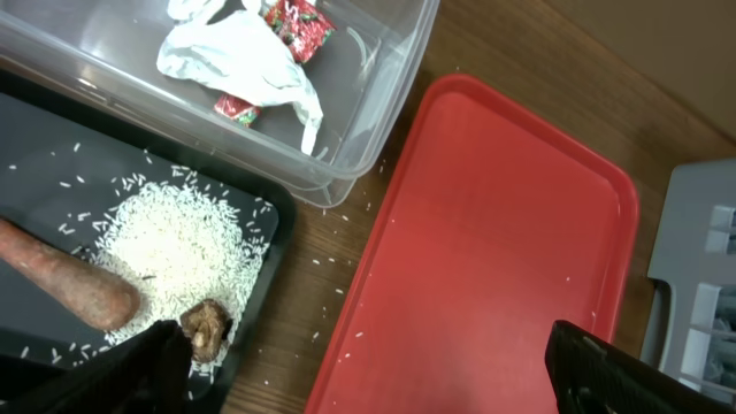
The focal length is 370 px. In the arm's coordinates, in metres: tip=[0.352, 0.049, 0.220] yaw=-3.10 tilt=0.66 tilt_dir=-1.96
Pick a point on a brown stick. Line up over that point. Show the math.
Brown stick: pixel (58, 276)
Where the gripper would land: (282, 282)
Gap right in the image: about -0.149 m
Gap up in the image: about 0.006 m
Image right, in the arm's axes = (cos(yaw), sin(yaw)) = (cos(-3.10), sin(-3.10)) = (-0.999, -0.042)
Image up, in the arm's axes = (-sin(yaw), cos(yaw)) = (0.042, -0.999)
Move = gap right * image right + gap up * image up = -0.149 * (-0.999, -0.042) + 0.006 * (0.042, -0.999) = (0.149, 0.000) m
New position = tip + move = (0.352, 0.049) + (0.149, 0.000) = (0.501, 0.049) m
Length of the move = sqrt(0.149^2 + 0.000^2) = 0.149 m
Already lined up (within 0.02 m)? 0.149 >= 0.02, so no
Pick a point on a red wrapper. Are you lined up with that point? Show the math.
Red wrapper: pixel (297, 27)
Where the gripper would land: (282, 282)
Gap right in the image: about 0.000 m
Gap up in the image: about 0.211 m
Image right, in the arm's axes = (cos(yaw), sin(yaw)) = (cos(-3.10), sin(-3.10)) = (-0.999, -0.042)
Image up, in the arm's axes = (-sin(yaw), cos(yaw)) = (0.042, -0.999)
Move = gap right * image right + gap up * image up = 0.000 * (-0.999, -0.042) + 0.211 * (0.042, -0.999) = (0.009, -0.211) m
New position = tip + move = (0.352, 0.049) + (0.009, -0.211) = (0.361, -0.162) m
Length of the move = sqrt(0.009^2 + (-0.211)^2) = 0.211 m
Lined up (within 0.02 m)? 0.211 >= 0.02, so no
